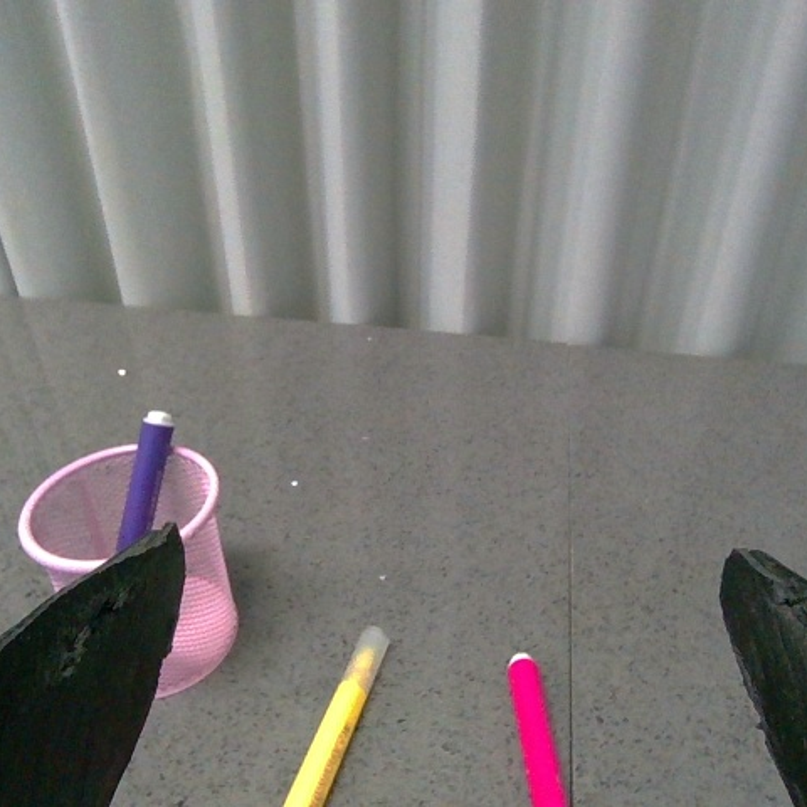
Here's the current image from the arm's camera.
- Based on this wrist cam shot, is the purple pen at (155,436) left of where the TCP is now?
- yes
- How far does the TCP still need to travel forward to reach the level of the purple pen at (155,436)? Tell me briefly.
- 19.2 cm in the pointing direction.
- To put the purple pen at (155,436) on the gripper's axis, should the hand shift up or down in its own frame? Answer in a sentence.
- Shift down.
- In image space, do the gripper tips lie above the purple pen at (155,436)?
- No.
